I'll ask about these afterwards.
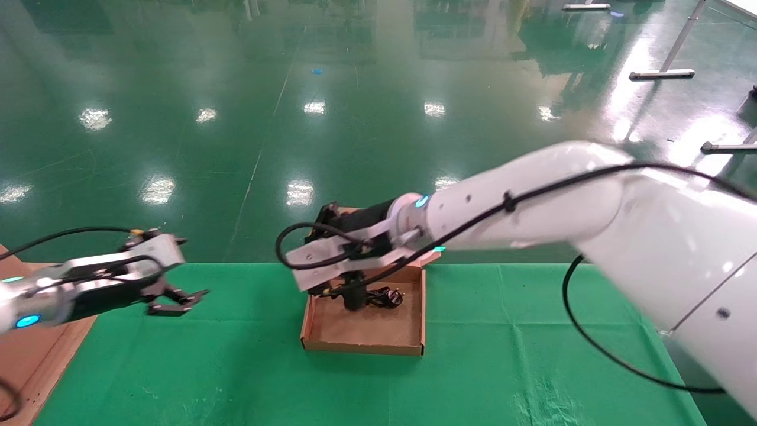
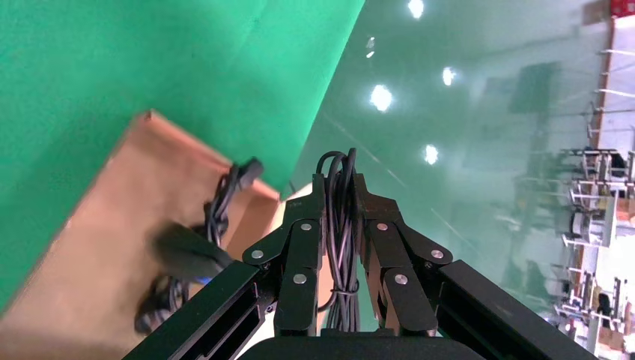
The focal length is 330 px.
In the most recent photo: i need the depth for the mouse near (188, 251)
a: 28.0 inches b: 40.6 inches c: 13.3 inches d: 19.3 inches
c
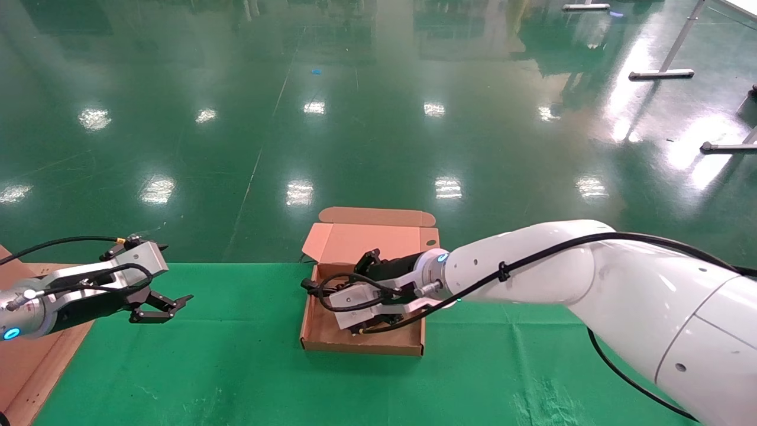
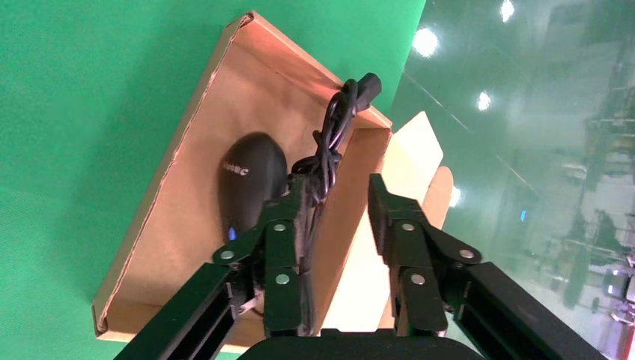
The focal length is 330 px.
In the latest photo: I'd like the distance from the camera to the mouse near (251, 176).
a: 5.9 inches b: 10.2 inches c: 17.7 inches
b
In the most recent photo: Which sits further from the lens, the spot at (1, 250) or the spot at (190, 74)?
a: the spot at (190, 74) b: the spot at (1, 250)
a
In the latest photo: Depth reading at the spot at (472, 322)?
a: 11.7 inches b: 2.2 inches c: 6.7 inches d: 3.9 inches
d
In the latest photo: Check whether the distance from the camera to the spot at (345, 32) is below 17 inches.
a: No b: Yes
b
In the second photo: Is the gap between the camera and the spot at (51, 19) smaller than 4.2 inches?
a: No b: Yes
a
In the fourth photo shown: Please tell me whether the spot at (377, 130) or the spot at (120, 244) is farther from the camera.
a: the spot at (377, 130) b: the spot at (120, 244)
a
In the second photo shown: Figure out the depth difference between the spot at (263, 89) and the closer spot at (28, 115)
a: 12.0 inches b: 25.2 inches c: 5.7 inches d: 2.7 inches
c
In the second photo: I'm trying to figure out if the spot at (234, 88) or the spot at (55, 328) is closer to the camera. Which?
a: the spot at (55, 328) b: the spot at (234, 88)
a
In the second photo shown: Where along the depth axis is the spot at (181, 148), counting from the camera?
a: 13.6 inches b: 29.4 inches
a
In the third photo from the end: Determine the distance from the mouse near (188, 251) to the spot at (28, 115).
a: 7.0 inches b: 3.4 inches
a
